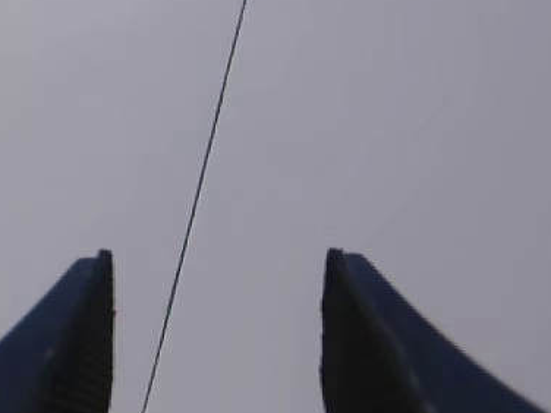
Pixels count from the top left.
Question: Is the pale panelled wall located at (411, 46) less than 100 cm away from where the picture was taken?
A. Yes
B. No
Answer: A.

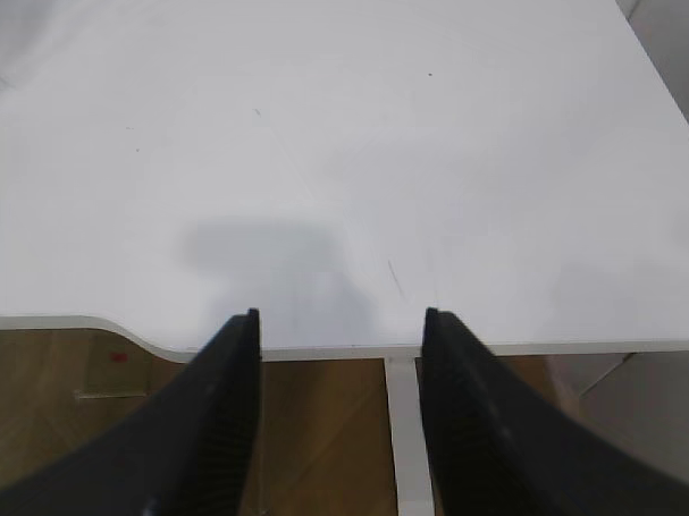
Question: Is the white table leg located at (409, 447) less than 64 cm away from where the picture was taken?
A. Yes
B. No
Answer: B.

